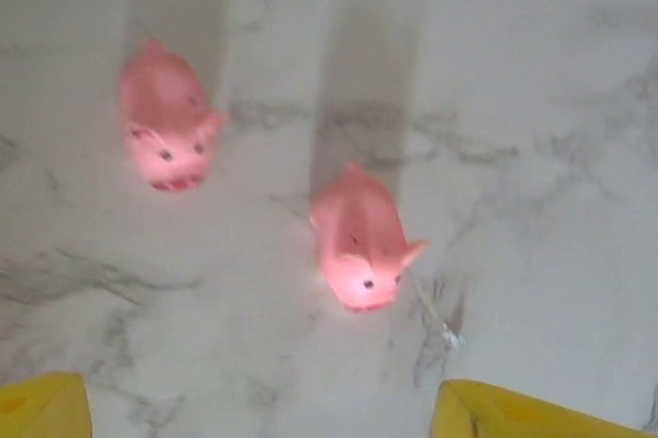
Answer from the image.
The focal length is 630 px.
the small pink plastic pig toys at (356, 242) width estimate - 1.3 inches
the polished white veined marble-look tabletop at (579, 107) distance from the small pink plastic pig toys at (356, 242) - 5.9 inches
farthest of the small pink plastic pig toys at (356, 242) and the polished white veined marble-look tabletop at (579, 107) - The polished white veined marble-look tabletop
